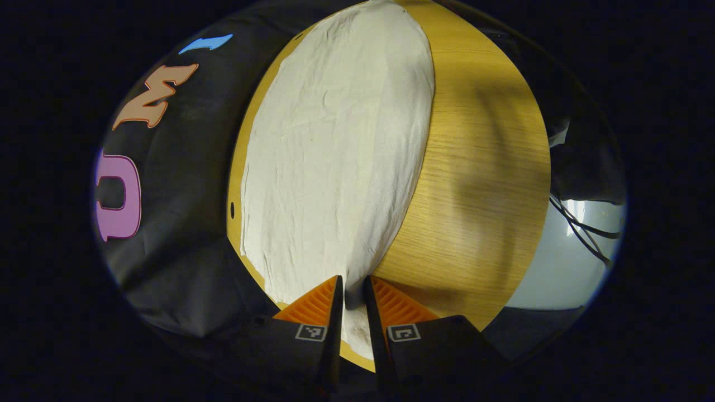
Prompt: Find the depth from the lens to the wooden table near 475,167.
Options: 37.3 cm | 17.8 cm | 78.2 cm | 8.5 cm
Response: 8.5 cm

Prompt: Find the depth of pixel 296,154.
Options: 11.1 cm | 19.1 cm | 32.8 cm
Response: 19.1 cm

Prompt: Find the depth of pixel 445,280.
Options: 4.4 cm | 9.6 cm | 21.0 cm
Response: 9.6 cm

